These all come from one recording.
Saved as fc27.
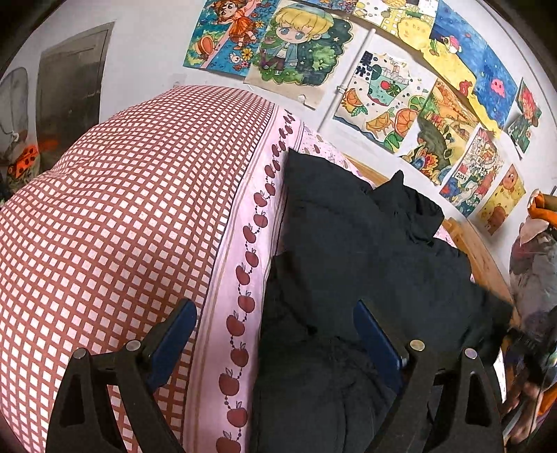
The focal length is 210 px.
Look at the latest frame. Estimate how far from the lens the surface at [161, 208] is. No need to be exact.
around 151 mm
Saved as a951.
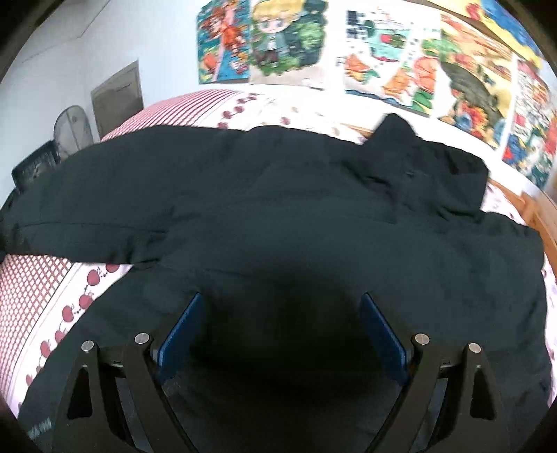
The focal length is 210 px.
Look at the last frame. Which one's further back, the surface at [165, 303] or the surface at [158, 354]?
the surface at [165, 303]
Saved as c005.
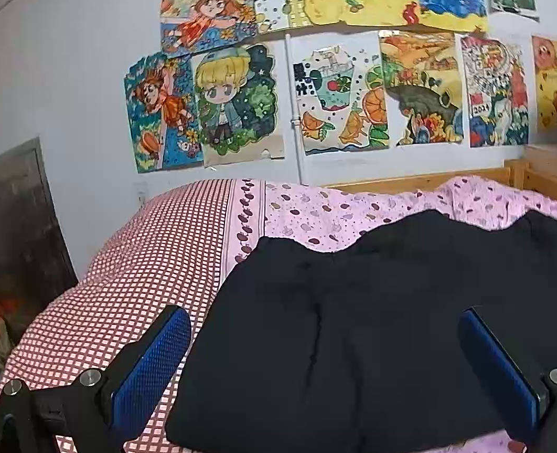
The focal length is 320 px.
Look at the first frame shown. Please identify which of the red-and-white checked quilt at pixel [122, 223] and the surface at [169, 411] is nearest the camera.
the surface at [169, 411]
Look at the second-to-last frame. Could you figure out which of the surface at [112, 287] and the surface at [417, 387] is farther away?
the surface at [112, 287]
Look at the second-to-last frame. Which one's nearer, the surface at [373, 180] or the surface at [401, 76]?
the surface at [373, 180]
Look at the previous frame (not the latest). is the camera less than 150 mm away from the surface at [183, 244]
no
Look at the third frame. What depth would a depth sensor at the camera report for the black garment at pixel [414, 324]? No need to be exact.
around 227 mm
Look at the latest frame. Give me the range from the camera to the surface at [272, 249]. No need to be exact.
around 405 mm
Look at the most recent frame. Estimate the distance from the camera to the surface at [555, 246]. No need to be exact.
around 313 mm
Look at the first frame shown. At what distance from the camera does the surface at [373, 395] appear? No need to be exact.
around 144 mm
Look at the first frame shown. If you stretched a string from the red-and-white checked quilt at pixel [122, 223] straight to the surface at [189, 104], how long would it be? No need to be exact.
around 210 mm
